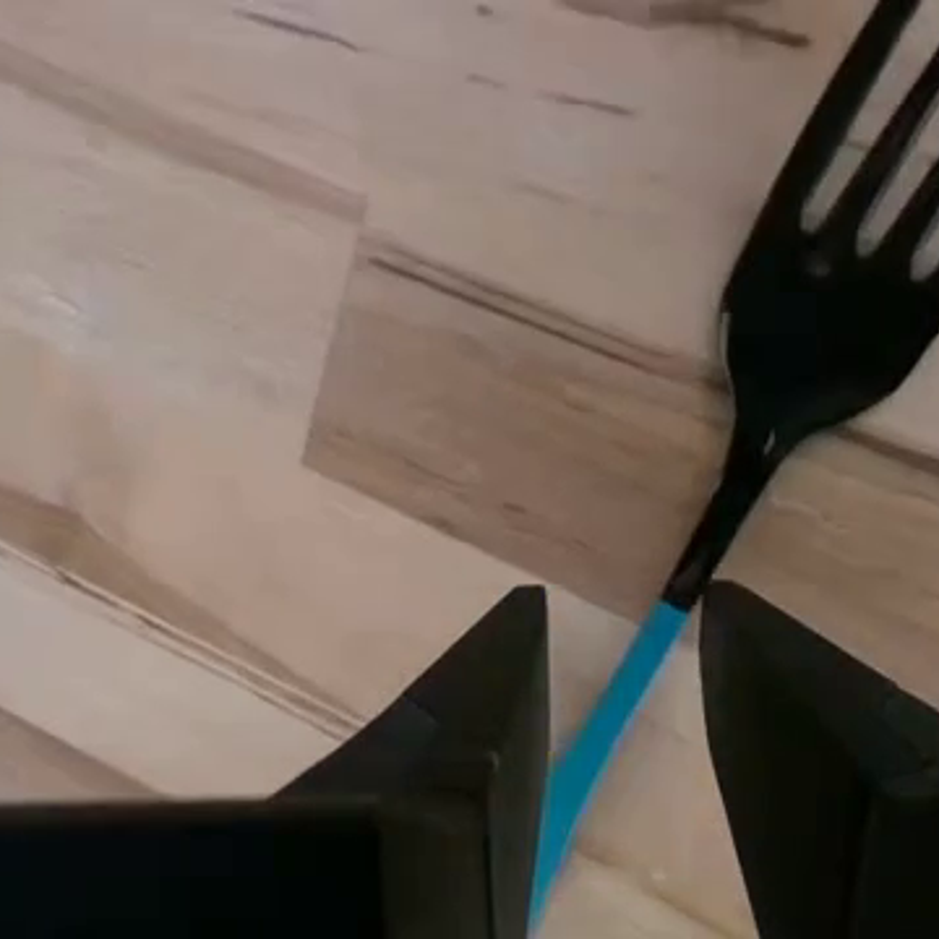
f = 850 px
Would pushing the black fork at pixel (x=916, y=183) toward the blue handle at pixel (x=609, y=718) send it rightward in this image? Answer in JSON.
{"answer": "no"}
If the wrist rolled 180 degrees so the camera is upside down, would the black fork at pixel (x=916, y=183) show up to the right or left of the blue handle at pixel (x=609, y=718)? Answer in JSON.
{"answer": "left"}
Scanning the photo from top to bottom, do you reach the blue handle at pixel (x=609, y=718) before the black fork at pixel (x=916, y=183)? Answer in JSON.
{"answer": "no"}
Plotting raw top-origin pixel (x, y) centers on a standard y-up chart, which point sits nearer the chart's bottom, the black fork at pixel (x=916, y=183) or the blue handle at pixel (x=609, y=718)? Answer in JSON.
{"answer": "the black fork"}
